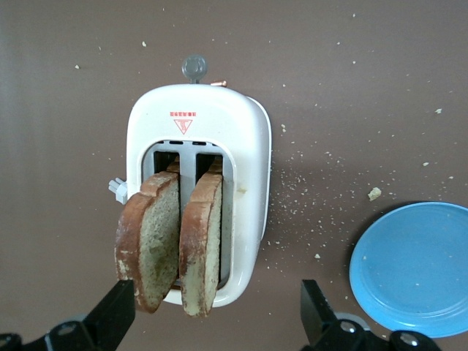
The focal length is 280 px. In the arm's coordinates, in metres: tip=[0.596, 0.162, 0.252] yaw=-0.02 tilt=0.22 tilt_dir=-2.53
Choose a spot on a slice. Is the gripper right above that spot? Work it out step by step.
Slice: at (147, 241)
Spot straight below the gripper: (244, 222)
Offset right in the picture ≈ -0.065 m
Offset up in the picture ≈ 0.005 m, ignoring height (the point only appears below the landing spot because of the viewpoint)
Picture right, in the arm's axes = (cos(yaw), sin(yaw)) = (cos(-0.02), sin(-0.02)) = (1.000, -0.020)
Picture up, in the arm's axes = (-sin(yaw), cos(yaw)) = (0.020, 1.000)
Move = offset right · picture right + offset up · picture up = -0.065 · (1.000, -0.020) + 0.005 · (0.020, 1.000) = (-0.065, 0.006) m
New position = tip + move = (0.596, 0.162) + (-0.065, 0.006) = (0.531, 0.168) m
Distance to move = √((-0.065)² + 0.006²) = 0.065 m
Lined up (within 0.02 m)? 0.065 ≥ 0.02, so no
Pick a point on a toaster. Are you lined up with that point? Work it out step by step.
Toaster: at (195, 123)
Spot straight below the gripper: (244, 222)
Offset right in the picture ≈ -0.042 m
Offset up in the picture ≈ 0.090 m
Picture right, in the arm's axes = (cos(yaw), sin(yaw)) = (cos(-0.02), sin(-0.02)) = (1.000, -0.020)
Picture up, in the arm's axes = (-sin(yaw), cos(yaw)) = (0.020, 1.000)
Move = offset right · picture right + offset up · picture up = -0.042 · (1.000, -0.020) + 0.090 · (0.020, 1.000) = (-0.040, 0.091) m
New position = tip + move = (0.596, 0.162) + (-0.040, 0.091) = (0.556, 0.253) m
Distance to move = √((-0.040)² + 0.091²) = 0.099 m
Lined up (within 0.02 m)? 0.099 ≥ 0.02, so no
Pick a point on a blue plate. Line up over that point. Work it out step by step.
Blue plate: at (408, 267)
Spot straight below the gripper: (244, 222)
Offset right in the picture ≈ 0.209 m
Offset up in the picture ≈ -0.117 m
Picture right, in the arm's axes = (cos(yaw), sin(yaw)) = (cos(-0.02), sin(-0.02)) = (1.000, -0.020)
Picture up, in the arm's axes = (-sin(yaw), cos(yaw)) = (0.020, 1.000)
Move = offset right · picture right + offset up · picture up = 0.209 · (1.000, -0.020) + (-0.117) · (0.020, 1.000) = (0.207, -0.121) m
New position = tip + move = (0.596, 0.162) + (0.207, -0.121) = (0.803, 0.041) m
Distance to move = √(0.207² + (-0.121)²) = 0.240 m
Lined up before moving (within 0.02 m)? 0.240 ≥ 0.02, so no
